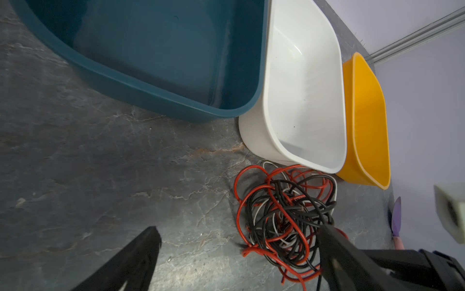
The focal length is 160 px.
Operator: To back off from the white plastic tub at pixel (293, 127), should the gripper slide right or left?
Robot: Left.
Operator: Which side of the image would the yellow bin at pixel (367, 156) move toward on its way to the white plastic tub at pixel (293, 127), the left or the right?
Robot: Left.
